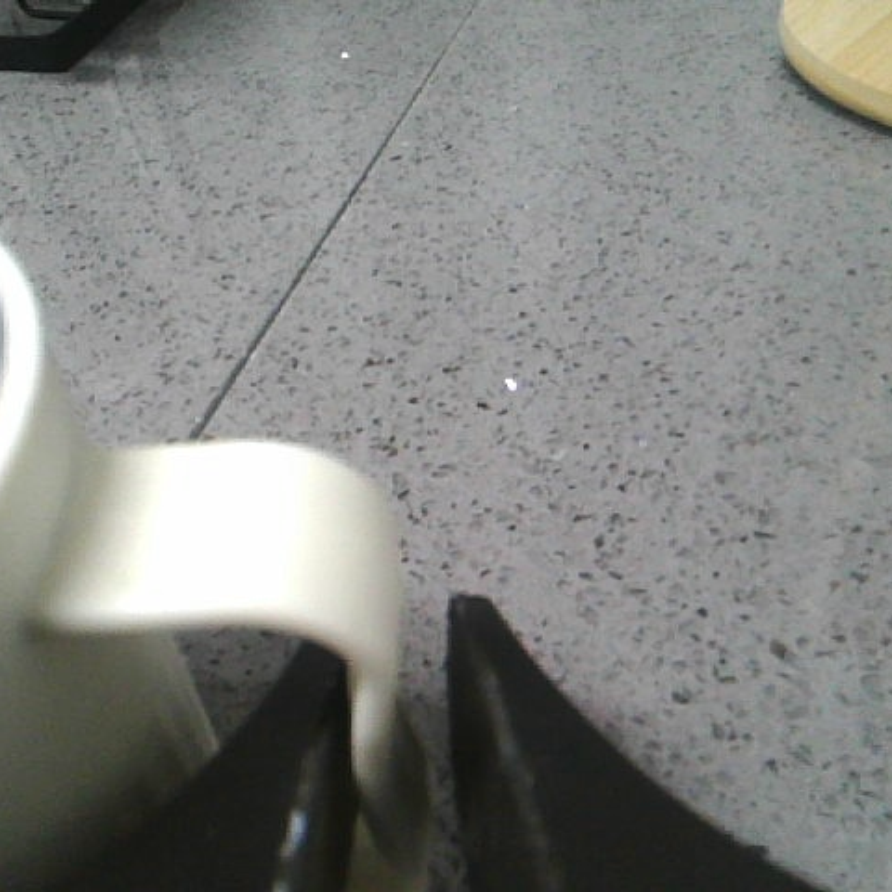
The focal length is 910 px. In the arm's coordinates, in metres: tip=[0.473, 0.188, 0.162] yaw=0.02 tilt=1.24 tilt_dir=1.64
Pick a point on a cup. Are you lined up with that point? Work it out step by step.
Cup: at (2, 567)
Where the gripper would land, going straight down: (431, 740)
Offset right in the picture ≈ -0.017 m
Offset up in the picture ≈ -0.031 m, after correcting for the viewing angle (in raw pixels, the point is above the landing spot)
Picture right, in the arm's axes = (cos(yaw), sin(yaw)) = (cos(0.02), sin(0.02)) = (1.000, 0.020)
Picture up, in the arm's axes = (-sin(yaw), cos(yaw)) = (-0.020, 1.000)
Move = offset right × picture right + offset up × picture up = -0.017 × (1.000, 0.020) + (-0.031) × (-0.020, 1.000) = (-0.016, -0.031) m
New position = tip + move = (0.473, 0.188) + (-0.016, -0.031) = (0.457, 0.157) m
Length of the move = √((-0.016)² + (-0.031)²) = 0.035 m
Lined up (within 0.02 m)? 0.035 ≥ 0.02, so no
